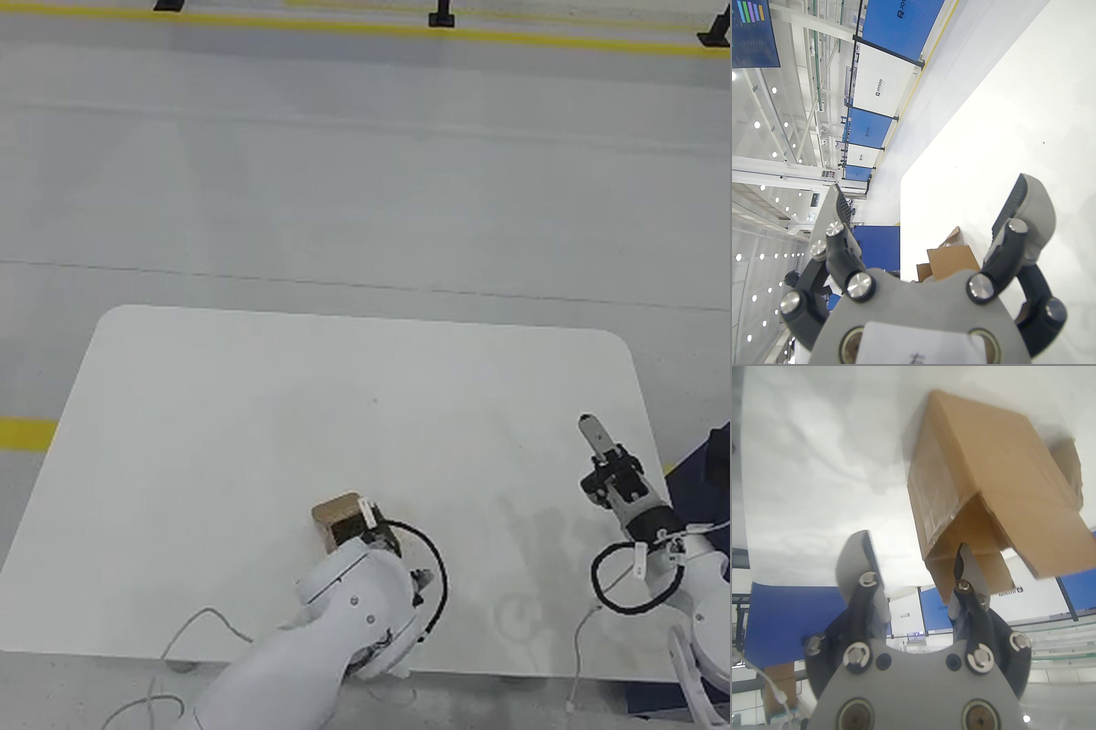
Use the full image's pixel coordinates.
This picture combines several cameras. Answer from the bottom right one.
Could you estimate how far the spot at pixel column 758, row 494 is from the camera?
approx. 15 centimetres
